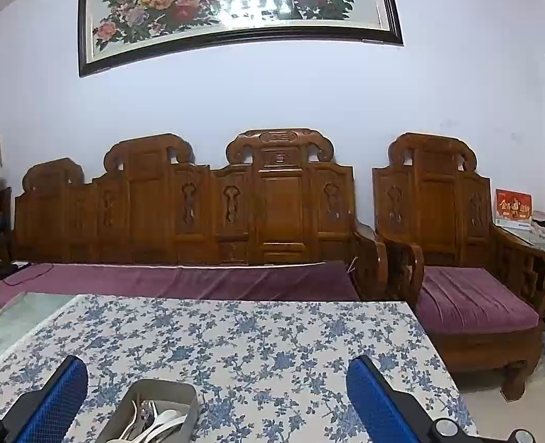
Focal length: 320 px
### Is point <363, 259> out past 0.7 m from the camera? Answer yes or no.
yes

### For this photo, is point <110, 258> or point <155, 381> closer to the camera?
point <155, 381>

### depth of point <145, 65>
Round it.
about 1.5 m

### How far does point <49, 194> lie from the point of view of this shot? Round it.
about 1.7 m

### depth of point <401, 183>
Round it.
about 1.5 m

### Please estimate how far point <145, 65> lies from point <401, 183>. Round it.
about 1.5 m

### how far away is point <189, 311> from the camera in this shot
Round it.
about 0.8 m

